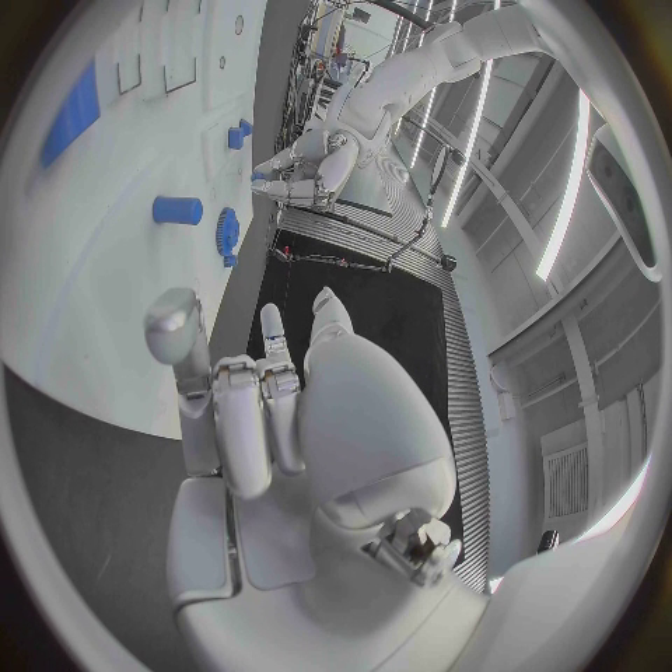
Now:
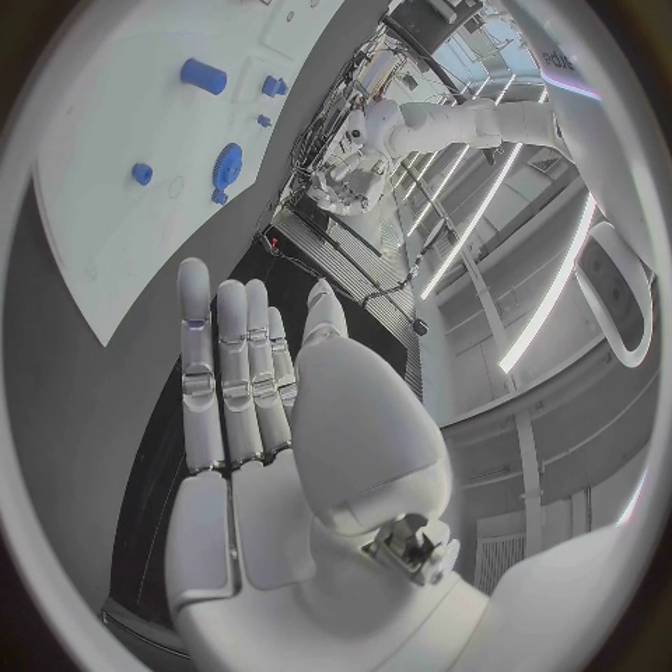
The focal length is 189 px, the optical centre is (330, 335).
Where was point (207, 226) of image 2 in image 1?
[228, 288]
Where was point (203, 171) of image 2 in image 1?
[209, 260]
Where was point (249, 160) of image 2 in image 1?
[243, 211]
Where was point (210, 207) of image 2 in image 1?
[225, 273]
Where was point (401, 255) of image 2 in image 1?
[410, 191]
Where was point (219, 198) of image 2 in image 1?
[229, 262]
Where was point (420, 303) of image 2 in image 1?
[443, 233]
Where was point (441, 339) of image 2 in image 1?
[473, 261]
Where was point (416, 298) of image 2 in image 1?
[438, 233]
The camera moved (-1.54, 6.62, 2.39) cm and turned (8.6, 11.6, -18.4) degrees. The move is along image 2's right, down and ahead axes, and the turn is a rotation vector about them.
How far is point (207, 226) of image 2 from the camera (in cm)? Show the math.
Same point in image 1: (228, 288)
Lens distortion: too large to triangulate
Depth: about 29.1 cm
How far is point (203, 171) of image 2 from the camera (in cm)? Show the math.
Same point in image 1: (209, 260)
Lens distortion: too large to triangulate
Depth: about 18.4 cm
